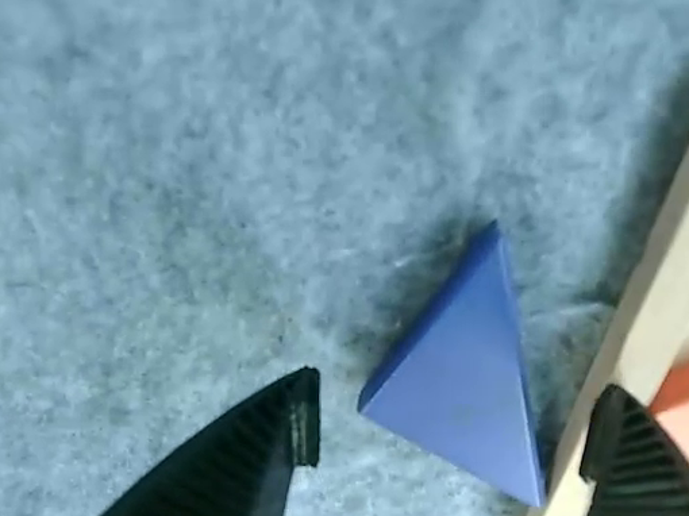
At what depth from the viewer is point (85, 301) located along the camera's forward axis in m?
0.13

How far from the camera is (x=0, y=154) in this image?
0.375 ft

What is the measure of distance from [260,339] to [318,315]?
0.045ft

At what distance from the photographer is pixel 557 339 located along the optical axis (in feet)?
0.39

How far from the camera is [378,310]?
0.394 ft

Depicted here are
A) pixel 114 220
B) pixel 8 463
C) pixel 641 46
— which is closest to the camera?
pixel 641 46

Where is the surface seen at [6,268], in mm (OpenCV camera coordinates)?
(-68, 2, 125)

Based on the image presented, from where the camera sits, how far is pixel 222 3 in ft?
0.33

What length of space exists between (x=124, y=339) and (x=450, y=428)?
7.0 centimetres

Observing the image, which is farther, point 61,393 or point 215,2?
point 61,393

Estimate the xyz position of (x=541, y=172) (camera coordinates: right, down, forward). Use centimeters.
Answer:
(3.4, -1.5, 10.6)

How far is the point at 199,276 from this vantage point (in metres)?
0.12

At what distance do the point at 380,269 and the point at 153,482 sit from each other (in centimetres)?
5.4

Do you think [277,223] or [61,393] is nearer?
[277,223]

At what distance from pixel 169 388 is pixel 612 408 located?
0.294 feet

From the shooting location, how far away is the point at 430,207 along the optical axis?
110 mm

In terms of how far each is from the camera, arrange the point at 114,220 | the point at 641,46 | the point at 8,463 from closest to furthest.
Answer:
the point at 641,46
the point at 114,220
the point at 8,463

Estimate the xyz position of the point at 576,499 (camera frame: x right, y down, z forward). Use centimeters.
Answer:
(4.9, 5.1, 12.6)

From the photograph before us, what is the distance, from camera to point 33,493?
0.15 metres

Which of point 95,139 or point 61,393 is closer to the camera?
point 95,139

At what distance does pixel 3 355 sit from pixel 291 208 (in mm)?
74

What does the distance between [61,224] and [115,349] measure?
0.094 ft

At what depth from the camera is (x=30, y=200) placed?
0.387 feet
